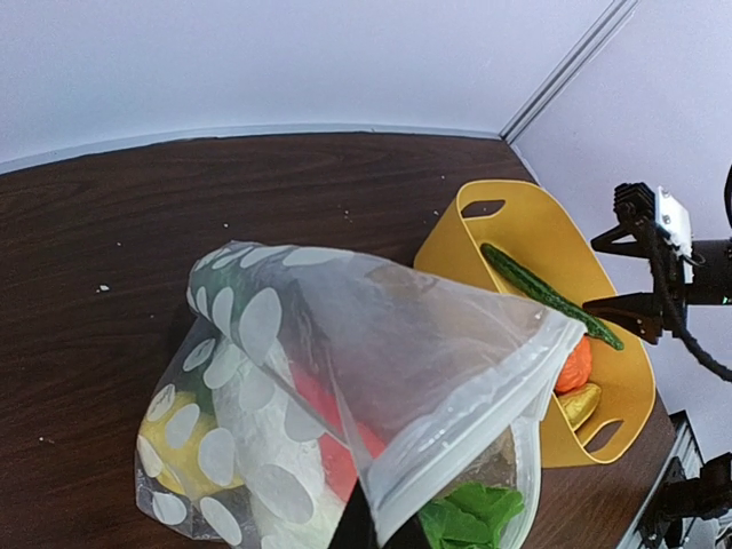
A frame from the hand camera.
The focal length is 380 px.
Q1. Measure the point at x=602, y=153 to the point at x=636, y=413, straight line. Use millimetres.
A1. 513 mm

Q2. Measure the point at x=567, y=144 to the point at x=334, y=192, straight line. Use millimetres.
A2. 529 mm

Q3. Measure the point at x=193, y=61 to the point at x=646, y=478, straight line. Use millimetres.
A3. 851 mm

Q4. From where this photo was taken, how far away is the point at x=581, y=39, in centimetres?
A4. 57.0 cm

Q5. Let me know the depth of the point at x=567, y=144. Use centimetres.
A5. 68.4 cm

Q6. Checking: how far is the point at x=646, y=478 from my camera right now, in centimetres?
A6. 45.8 cm

